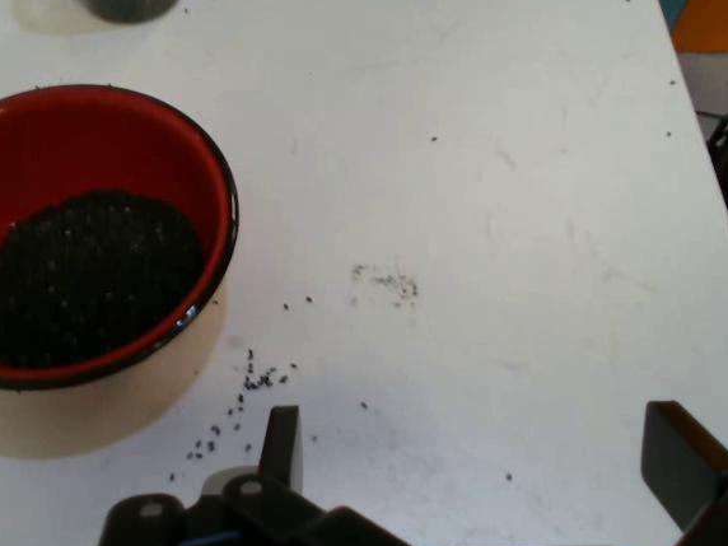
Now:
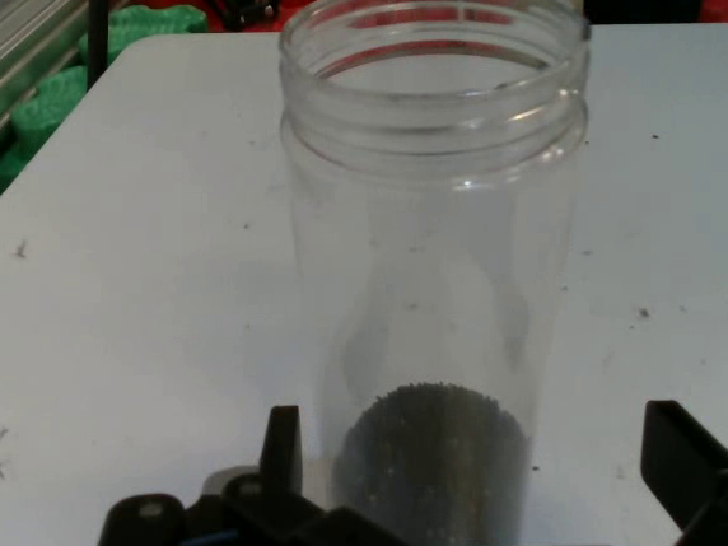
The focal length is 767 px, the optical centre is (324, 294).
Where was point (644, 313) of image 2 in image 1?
out of view
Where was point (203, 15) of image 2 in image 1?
out of view
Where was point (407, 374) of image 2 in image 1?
out of view
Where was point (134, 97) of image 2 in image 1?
out of view
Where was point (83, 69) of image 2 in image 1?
out of view
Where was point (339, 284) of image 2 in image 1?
out of view
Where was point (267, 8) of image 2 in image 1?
out of view
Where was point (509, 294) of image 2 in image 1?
out of view
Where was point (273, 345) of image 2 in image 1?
out of view
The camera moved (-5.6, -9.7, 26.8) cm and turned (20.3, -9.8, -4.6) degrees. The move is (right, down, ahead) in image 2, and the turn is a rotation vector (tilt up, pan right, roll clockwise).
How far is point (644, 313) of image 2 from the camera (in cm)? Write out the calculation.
Same point in image 1: out of view, so can't triangulate
Depth by eye ≈ 34.5 cm
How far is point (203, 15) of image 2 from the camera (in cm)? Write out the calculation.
Same point in image 1: out of view, so can't triangulate
Depth by eye ≈ 82.0 cm
